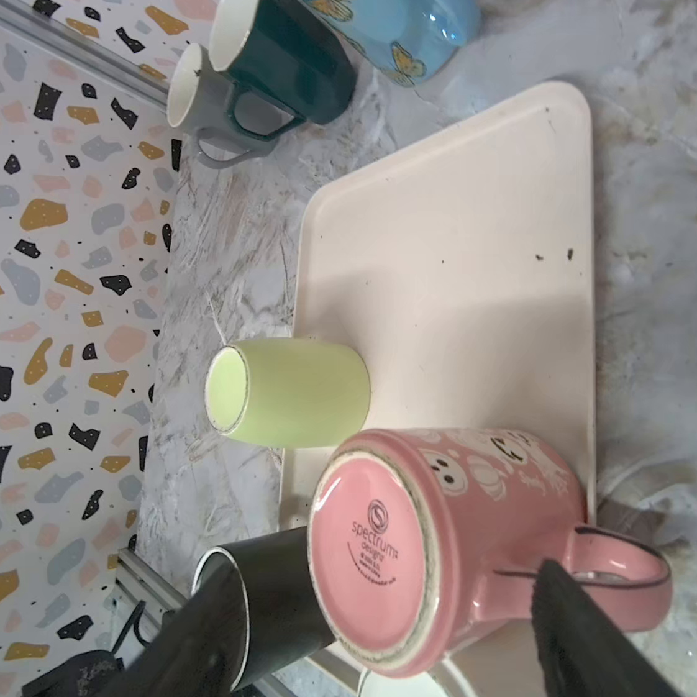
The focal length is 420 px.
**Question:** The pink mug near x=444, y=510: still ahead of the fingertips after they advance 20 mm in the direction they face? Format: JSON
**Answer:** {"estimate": true}

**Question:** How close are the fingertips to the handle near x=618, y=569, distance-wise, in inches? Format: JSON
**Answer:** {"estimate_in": 4.9}

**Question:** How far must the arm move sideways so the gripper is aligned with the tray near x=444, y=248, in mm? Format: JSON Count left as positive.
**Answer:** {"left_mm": -45}

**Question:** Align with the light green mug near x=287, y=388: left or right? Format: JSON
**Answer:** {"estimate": "left"}

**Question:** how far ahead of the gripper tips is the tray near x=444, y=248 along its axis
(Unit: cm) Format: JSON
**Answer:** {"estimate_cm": 24.0}

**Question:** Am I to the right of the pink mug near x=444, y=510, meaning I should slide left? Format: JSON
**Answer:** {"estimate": false}

